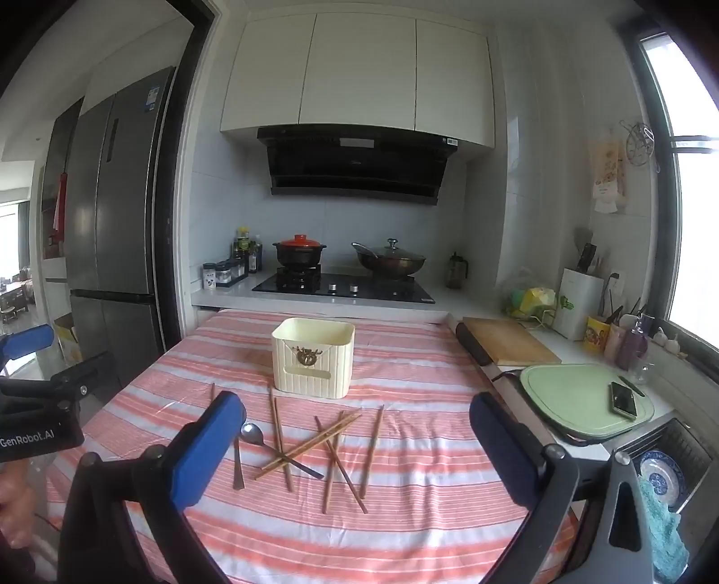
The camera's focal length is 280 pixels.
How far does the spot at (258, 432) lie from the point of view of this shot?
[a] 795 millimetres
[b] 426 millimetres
b
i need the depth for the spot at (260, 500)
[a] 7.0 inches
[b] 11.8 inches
b
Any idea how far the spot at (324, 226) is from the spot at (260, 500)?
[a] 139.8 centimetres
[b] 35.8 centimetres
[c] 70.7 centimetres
a
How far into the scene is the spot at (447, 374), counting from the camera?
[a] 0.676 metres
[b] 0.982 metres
a
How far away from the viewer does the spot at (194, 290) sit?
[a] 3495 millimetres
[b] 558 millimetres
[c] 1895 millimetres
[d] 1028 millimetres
d
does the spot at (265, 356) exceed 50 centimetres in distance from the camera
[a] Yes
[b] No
a
